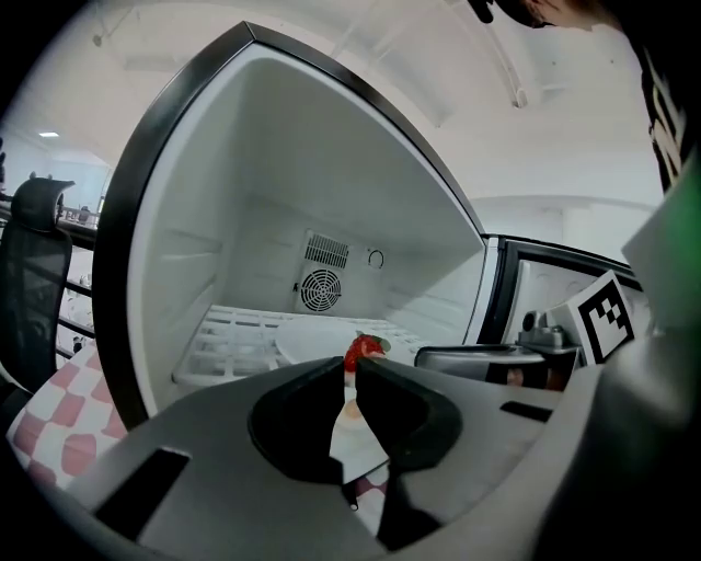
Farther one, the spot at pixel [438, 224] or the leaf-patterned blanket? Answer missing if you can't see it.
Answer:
missing
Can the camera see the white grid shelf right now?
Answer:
yes
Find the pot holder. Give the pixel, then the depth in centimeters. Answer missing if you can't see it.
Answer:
missing
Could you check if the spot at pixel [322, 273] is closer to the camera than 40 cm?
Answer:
yes
